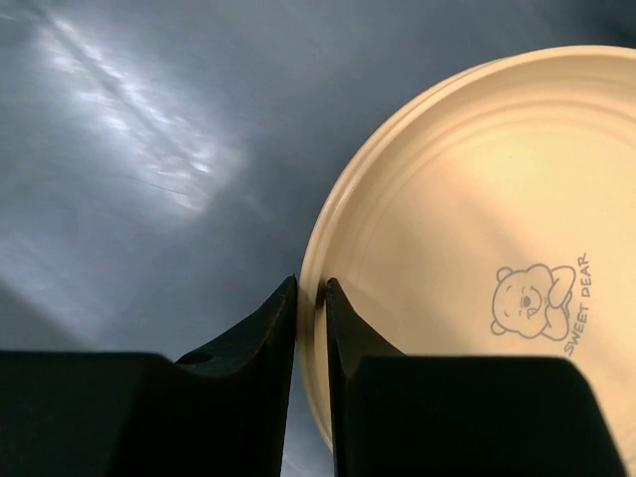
Query: Give me the depth of the spot at (568, 141). Report lengths in centimeters.
Result: 14.8 cm.
Query: Depth check: which is nearer the camera, the spot at (537, 45) or the spot at (252, 371)?
Result: The spot at (252, 371).
Query: Which is nearest the camera out of the spot at (376, 243) and the spot at (601, 389)?
Result: The spot at (376, 243).
Query: Find out if the spot at (293, 252) is farther than 10 cm from the camera
(yes/no)
Result: Yes.
Query: Give me the direct distance from the spot at (376, 243) to the spot at (568, 141). Report lengths in centimeters.
Result: 8.4 cm.
Query: please estimate depth for the spot at (554, 139)
Report lengths in centimeters.
Result: 14.7 cm.
